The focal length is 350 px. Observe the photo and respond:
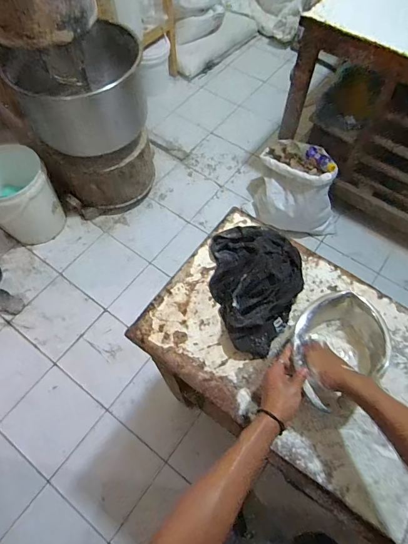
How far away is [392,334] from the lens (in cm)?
69.4

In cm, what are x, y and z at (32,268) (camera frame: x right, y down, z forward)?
(-78.3, -1.6, 159.6)

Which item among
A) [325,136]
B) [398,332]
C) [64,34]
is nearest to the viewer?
[398,332]

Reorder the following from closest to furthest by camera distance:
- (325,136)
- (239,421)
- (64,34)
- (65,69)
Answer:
(239,421), (64,34), (65,69), (325,136)

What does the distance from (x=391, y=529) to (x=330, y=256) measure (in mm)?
1265

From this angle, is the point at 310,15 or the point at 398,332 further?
the point at 310,15

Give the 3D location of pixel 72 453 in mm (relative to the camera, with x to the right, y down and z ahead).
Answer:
(-482, 669, 1287)

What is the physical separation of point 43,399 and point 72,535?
18.23 inches

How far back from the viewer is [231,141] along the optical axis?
2.048m

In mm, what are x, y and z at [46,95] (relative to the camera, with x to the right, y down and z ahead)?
(-617, -693, 1371)

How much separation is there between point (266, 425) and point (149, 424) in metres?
0.968

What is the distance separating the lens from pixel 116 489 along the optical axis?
4.045 feet

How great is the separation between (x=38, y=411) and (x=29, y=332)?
12.92 inches

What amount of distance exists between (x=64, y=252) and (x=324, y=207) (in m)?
1.215

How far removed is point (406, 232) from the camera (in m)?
1.635

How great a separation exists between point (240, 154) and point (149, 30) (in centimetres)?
83.7

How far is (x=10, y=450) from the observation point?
4.176 feet

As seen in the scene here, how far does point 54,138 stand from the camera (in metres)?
1.448

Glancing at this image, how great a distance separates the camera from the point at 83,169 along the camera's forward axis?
154.5cm

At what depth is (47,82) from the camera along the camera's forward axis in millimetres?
1393

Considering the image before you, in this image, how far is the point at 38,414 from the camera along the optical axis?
4.362 ft

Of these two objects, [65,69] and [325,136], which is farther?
[325,136]

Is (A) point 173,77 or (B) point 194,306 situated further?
(A) point 173,77
